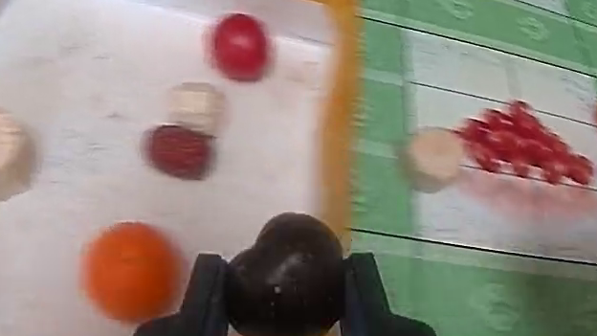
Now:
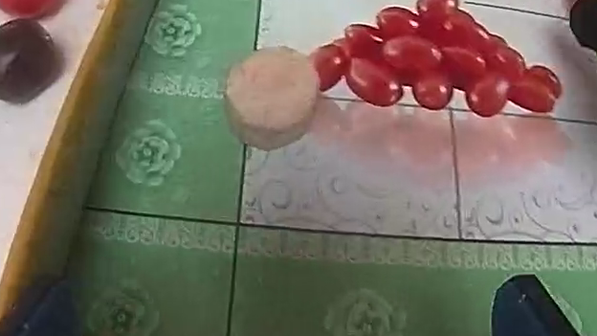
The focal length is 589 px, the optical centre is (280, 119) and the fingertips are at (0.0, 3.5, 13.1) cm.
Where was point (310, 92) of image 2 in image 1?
[456, 160]
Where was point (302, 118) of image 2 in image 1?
[452, 175]
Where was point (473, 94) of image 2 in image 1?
[544, 170]
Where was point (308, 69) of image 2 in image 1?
[453, 145]
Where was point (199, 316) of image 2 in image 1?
[397, 296]
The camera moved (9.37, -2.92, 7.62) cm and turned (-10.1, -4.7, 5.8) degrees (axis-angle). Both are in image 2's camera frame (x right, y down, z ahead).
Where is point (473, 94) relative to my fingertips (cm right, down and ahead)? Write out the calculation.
Match in image 1: (544, 170)
Lens distortion: too large to triangulate
Estimated depth ≈ 19.7 cm
Right of the camera ≈ 6.7 cm
Down from the camera ≈ -0.9 cm
From the fingertips = (right, down, depth) − fingertips = (6.7, -0.9, 19.7) − (0.0, 3.5, 13.1) = (6.7, -4.4, 6.6) cm
Would closing now pinch that exact spot? no
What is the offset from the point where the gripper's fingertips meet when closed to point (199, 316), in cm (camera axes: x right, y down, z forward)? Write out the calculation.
Match in image 1: (397, 296)
Lens distortion: small
Corrected for the turn = (397, 296) rotated by (10.1, 4.7, -5.8) degrees = (455, 175)
Parallax in x = 455 − 199 = 256 px
Pixels from centre = 455 − 280 = 175 px
Depth = (focal length × move right − pixels from centre × move ahead) ÷ parallax = (589 × 9.37 − 175 × 7.62) ÷ 256 = (5518.93 − 1333.5) ÷ 256 = 4185.43 ÷ 256 = 16.3 cm
Right of the camera ≈ -2.4 cm
Down from the camera ≈ 5.7 cm
From the fingertips = (right, down, depth) − fingertips = (-2.4, 5.7, 16.3) − (0.0, 3.5, 13.1) = (-2.4, 2.2, 3.2) cm
Would closing now pinch that exact spot? no
